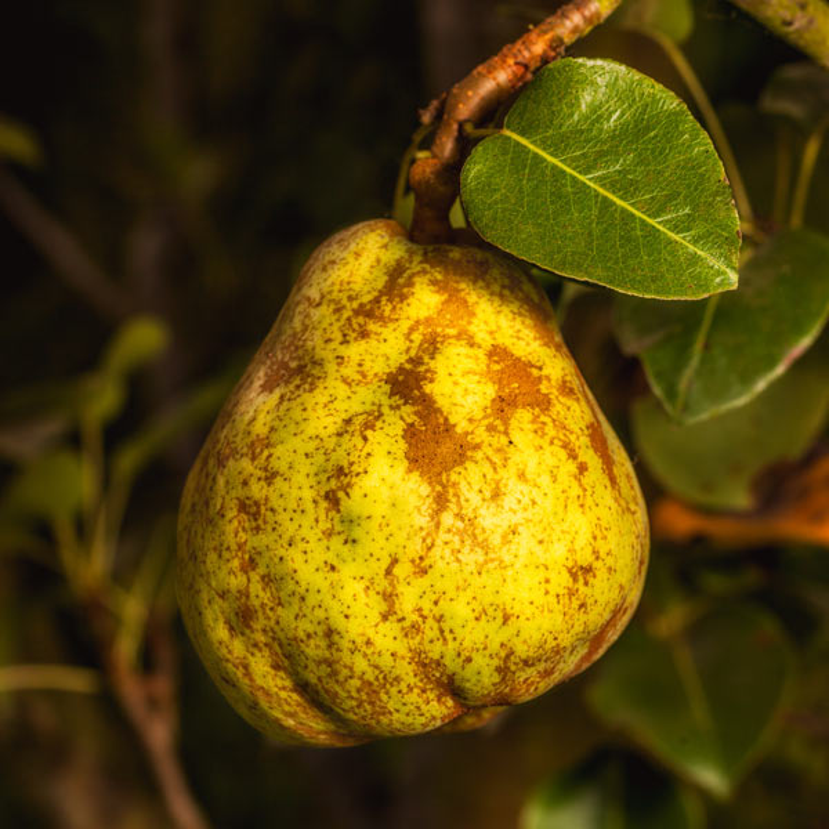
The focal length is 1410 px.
Query: What's the minimum gripper opening that fits around the pear seen at (x=406, y=502)? Report lengths in cm.
Result: 7.9 cm
Query: How wide is the green leaf seen at (x=605, y=185) where the fingers would close on it? Report lengths in cm.
Result: 3.7 cm
Query: I'm wondering how far the green leaf seen at (x=605, y=185) is from the pear seen at (x=406, y=502). Report lengths in cm.
Result: 6.6 cm
Query: How long is the leaf midrib seen at (x=616, y=202) in reality? Report lengths in cm.
Result: 4.9 cm
